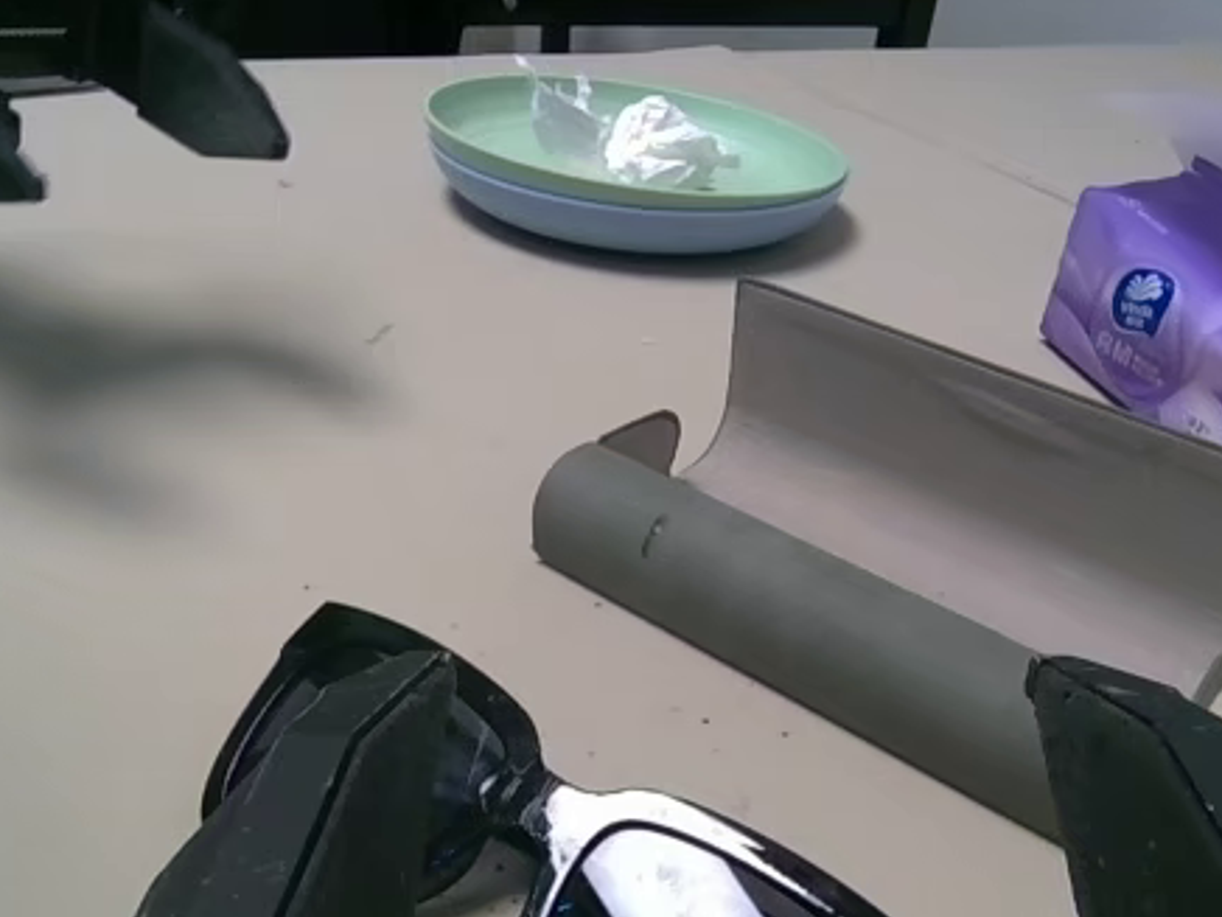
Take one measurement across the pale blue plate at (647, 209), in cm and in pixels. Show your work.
Real size ≈ 14.6 cm
Edge pixels: (456, 190), (807, 226)
Size in pixels = √((807 − 456)² + (226 − 190)²) = 353 px
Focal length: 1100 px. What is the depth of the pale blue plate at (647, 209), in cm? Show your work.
Depth = focal length × real size ÷ size in pixels = 1100 × 14.6 ÷ 353 = 45.5 cm
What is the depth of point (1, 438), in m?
0.291
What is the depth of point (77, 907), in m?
0.179
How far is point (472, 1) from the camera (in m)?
1.107
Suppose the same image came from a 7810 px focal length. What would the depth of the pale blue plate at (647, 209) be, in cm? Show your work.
Depth = focal length × real size ÷ size in pixels = 7810 × 14.6 ÷ 353 = 323.0 cm
